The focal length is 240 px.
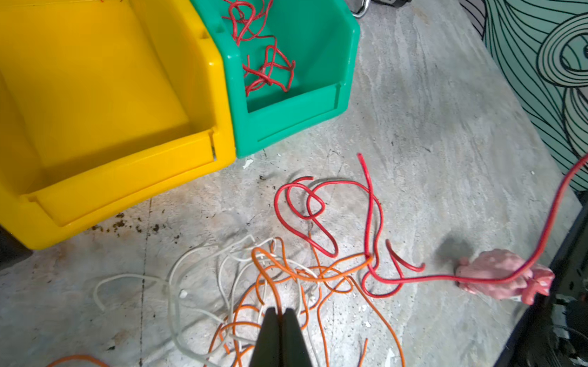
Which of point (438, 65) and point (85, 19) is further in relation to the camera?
point (438, 65)

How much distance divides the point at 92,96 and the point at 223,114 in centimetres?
10.6

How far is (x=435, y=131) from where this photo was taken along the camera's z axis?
333 mm

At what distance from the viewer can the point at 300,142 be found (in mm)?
234

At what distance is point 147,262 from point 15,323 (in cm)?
6.9

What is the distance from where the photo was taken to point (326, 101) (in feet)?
0.688

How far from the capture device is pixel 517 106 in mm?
456

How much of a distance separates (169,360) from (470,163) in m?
0.402

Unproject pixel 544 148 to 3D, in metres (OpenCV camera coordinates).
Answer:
(0.442, -0.058, 0.455)

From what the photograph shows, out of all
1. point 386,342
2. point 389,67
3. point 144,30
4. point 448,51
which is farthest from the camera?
point 448,51

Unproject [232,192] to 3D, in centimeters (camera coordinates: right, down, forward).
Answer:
(-5.1, 0.7, 19.2)

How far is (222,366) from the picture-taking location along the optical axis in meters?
0.158

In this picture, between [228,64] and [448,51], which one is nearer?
[228,64]

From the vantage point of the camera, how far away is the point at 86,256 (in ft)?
0.462

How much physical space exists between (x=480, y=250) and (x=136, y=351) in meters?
0.365

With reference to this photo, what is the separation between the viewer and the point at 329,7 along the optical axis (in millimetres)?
192

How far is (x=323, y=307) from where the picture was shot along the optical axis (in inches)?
7.87
